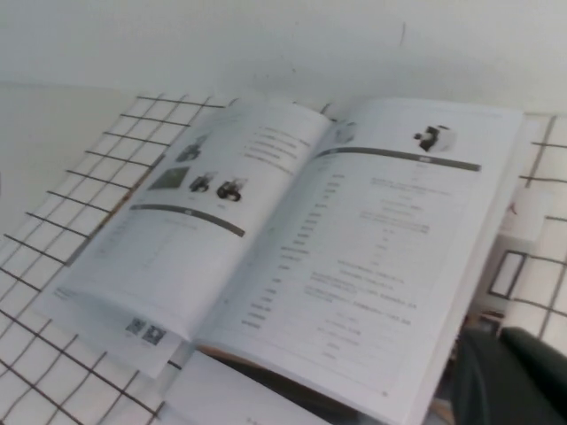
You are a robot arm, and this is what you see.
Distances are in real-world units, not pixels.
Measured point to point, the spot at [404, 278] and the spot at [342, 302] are 5 cm apart.
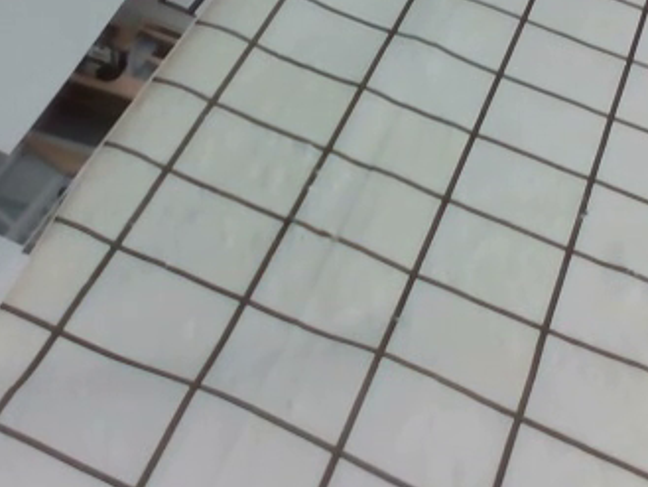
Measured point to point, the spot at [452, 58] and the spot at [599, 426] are 17 cm apart.
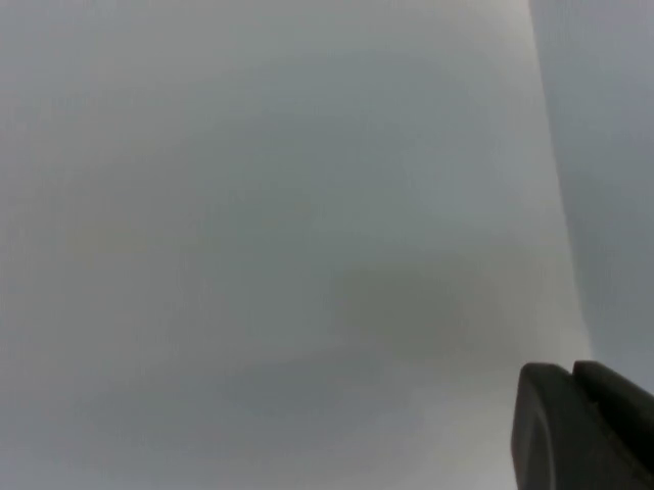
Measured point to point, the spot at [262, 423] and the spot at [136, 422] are 4 cm apart.
